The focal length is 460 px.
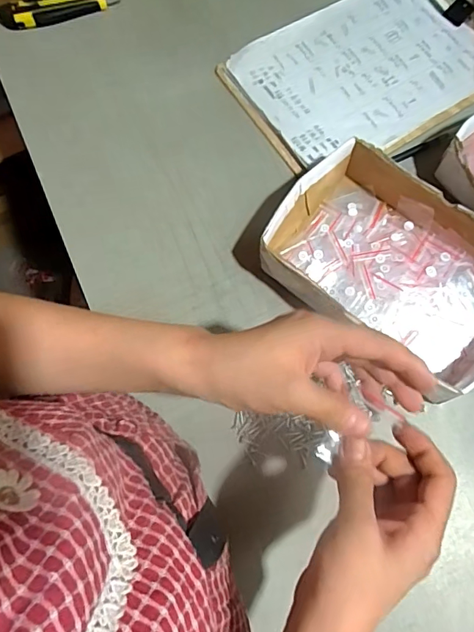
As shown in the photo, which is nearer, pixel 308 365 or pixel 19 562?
pixel 19 562

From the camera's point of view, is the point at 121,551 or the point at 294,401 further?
the point at 294,401

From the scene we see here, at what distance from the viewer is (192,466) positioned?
38.6 cm

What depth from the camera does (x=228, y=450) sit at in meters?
0.46

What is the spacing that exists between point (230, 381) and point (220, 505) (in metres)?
0.21

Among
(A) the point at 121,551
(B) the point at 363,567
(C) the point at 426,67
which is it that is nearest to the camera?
(A) the point at 121,551

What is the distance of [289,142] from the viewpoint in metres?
0.54

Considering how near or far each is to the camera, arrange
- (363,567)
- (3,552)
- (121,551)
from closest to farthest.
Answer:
(3,552) < (121,551) < (363,567)

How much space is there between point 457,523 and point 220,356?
30.5cm

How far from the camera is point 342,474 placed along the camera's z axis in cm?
30.8

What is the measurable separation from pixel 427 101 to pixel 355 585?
1.707ft

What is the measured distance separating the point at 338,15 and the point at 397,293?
377mm

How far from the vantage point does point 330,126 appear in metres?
0.54

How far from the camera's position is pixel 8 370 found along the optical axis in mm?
331

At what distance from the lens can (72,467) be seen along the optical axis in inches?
9.85

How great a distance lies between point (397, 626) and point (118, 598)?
0.31 m

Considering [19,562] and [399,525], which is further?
[399,525]

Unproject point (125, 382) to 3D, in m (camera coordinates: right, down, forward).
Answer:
(-0.077, 0.047, 0.331)

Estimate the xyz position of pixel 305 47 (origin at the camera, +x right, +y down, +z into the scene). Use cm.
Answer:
(8.7, -33.4, 56.7)

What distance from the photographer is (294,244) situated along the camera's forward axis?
504 millimetres

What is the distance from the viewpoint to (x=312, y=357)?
297 mm

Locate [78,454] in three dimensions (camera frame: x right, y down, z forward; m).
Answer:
(-0.085, 0.075, 0.258)

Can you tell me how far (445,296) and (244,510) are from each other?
0.29 m
